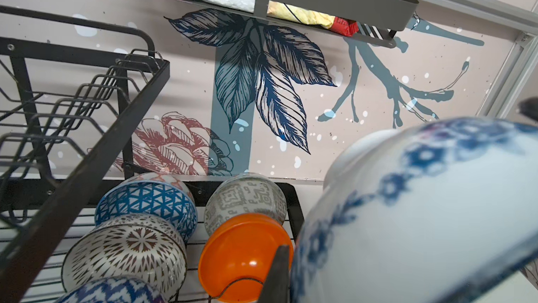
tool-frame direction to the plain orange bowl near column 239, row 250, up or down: down
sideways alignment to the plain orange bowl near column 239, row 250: left 7.4 centimeters
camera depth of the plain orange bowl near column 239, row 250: 30.1 centimeters
